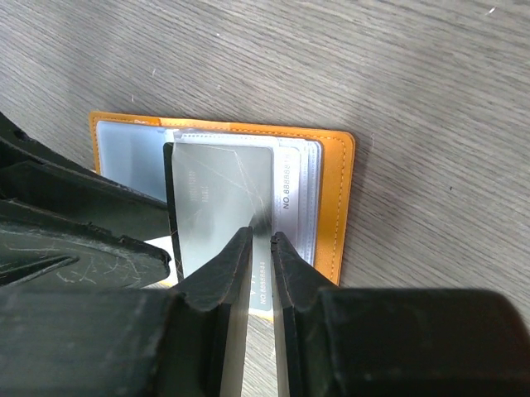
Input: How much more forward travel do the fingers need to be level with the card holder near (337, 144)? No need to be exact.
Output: 2 cm
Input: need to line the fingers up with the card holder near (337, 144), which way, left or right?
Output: right
